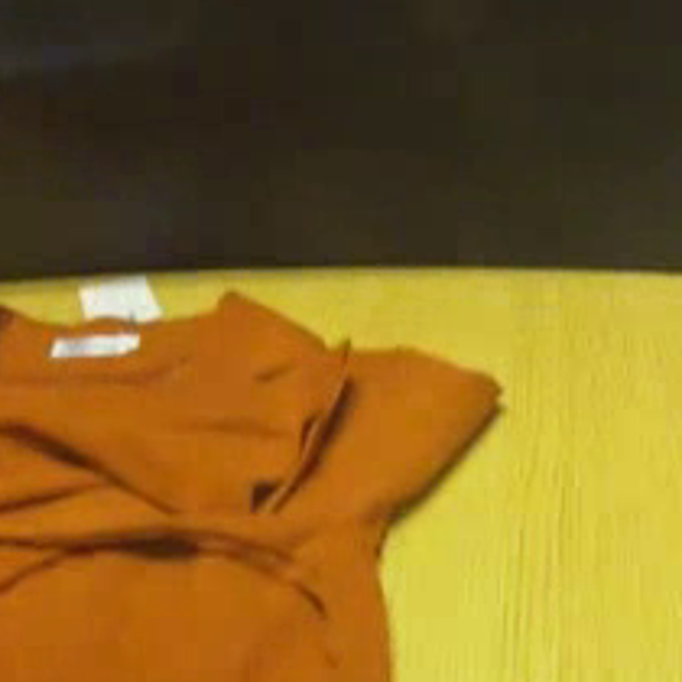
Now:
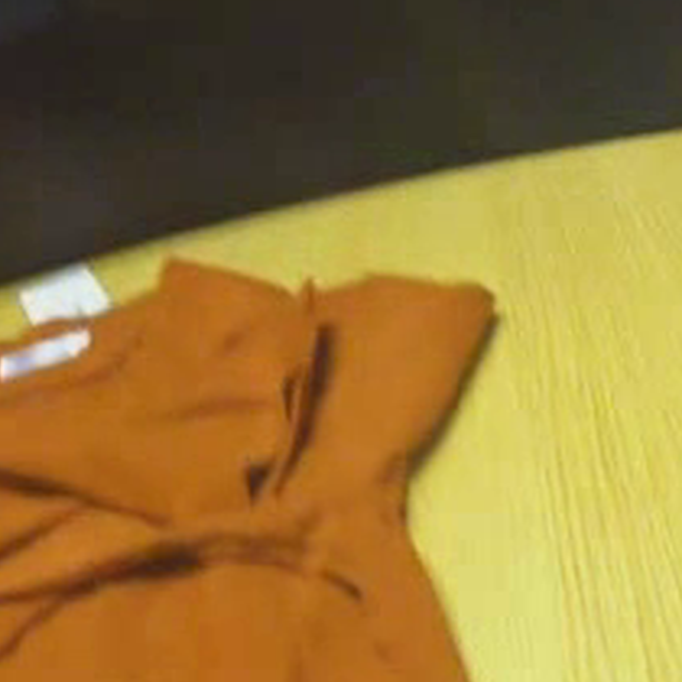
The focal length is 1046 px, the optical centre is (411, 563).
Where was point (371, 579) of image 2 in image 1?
[336, 599]
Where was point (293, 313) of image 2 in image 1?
[325, 363]
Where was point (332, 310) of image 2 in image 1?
[360, 367]
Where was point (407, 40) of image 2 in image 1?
[487, 144]
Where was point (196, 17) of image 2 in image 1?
[313, 82]
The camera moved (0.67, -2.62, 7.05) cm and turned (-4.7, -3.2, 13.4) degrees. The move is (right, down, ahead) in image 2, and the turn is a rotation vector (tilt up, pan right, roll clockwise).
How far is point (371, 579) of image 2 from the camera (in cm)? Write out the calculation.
Match in image 1: (336, 599)
Lens distortion: small
Without the rotation = (336, 599) rotated by (4.7, 3.2, -13.4) degrees = (394, 523)
Parallax in y = 523 - 579 = -56 px
Pixels from centre = 523 - 563 = -40 px
Depth = (focal length · move down - pixels from centre · move ahead) / parallax = (1046 · (-2.62) - (-40) · 7.05) / (-56) = (-2740.52 - (-282)) / (-56) = -2458.52 / (-56) = 43.9 cm
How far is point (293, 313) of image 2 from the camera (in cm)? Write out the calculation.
Match in image 1: (325, 363)
Lens distortion: too large to triangulate
Depth ≈ 57.9 cm
